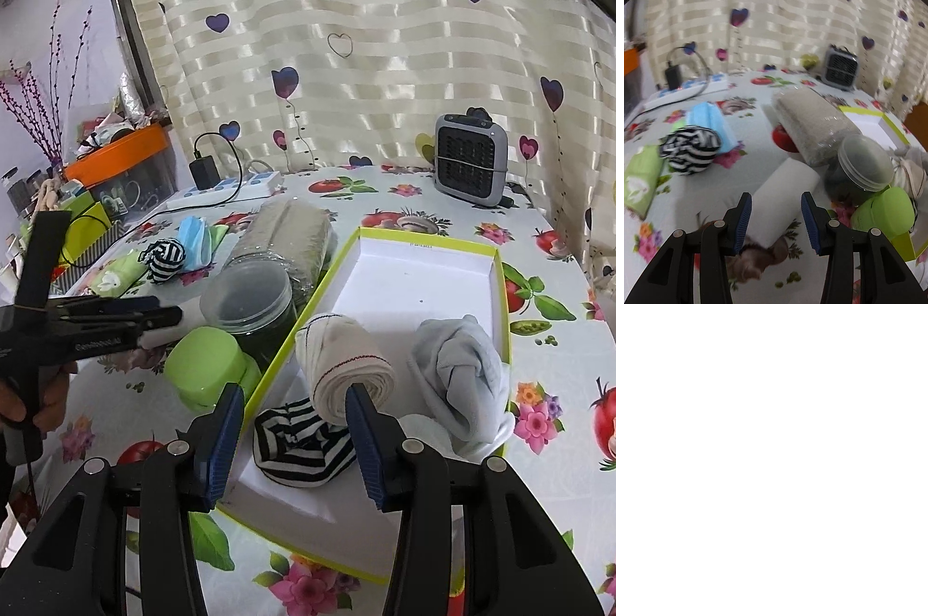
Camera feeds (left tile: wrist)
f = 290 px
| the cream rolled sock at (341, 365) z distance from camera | 14.4 cm |
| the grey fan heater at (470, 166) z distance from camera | 34.2 cm |
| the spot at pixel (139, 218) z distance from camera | 62.2 cm |
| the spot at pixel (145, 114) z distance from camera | 53.2 cm |
